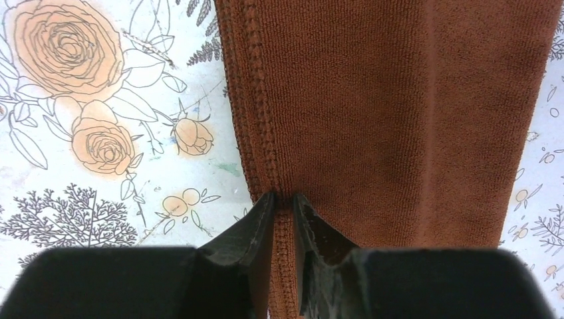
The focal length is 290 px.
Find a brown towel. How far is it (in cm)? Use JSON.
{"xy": [384, 88], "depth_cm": 13.0}
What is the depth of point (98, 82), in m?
0.119
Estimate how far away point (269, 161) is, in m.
0.137
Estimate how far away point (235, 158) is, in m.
0.142
